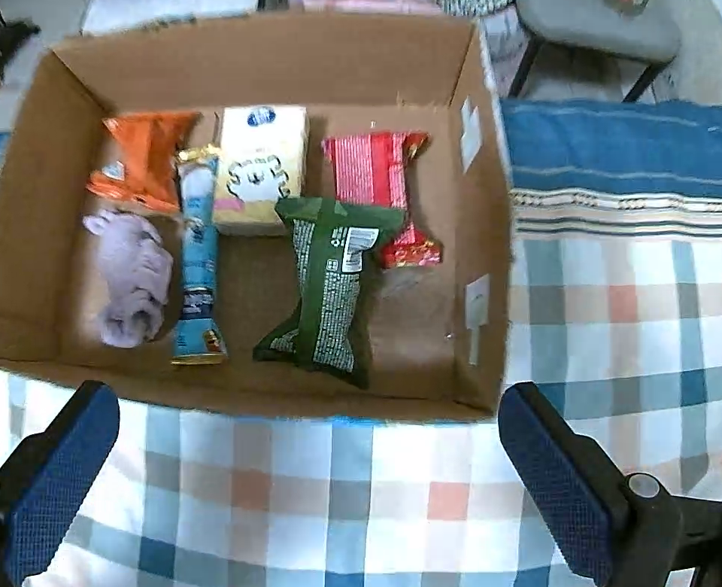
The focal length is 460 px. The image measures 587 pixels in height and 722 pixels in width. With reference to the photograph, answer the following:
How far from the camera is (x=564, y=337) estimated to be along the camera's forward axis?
32.6 cm

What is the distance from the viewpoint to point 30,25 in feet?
4.147

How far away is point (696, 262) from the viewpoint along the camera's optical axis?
1.076 feet

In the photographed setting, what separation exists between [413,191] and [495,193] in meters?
0.107

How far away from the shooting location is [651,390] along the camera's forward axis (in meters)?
0.316

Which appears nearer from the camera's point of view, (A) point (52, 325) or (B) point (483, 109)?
(B) point (483, 109)

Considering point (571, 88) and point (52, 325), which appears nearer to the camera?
point (52, 325)

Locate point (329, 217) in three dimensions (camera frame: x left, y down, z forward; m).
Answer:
(0.019, -0.044, 0.274)

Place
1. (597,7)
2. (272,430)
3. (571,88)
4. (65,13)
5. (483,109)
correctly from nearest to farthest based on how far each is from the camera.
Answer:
(483,109), (272,430), (597,7), (571,88), (65,13)

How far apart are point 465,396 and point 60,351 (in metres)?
0.308

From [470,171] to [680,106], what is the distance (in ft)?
0.910

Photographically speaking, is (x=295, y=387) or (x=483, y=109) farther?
(x=295, y=387)

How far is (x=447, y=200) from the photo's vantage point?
0.340 metres

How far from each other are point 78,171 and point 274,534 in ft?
1.090

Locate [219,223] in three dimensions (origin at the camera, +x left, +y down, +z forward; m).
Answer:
(0.094, -0.046, 0.303)

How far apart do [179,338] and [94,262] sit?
0.105 metres

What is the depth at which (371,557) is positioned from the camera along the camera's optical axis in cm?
29.5

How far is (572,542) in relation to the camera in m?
0.076

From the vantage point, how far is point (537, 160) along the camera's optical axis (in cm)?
35.2

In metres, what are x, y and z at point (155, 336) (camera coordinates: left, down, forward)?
(0.143, 0.032, 0.307)

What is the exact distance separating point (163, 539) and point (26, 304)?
20.7cm

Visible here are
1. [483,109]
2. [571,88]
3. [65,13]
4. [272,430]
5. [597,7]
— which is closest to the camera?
[483,109]

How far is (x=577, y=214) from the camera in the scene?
0.341m
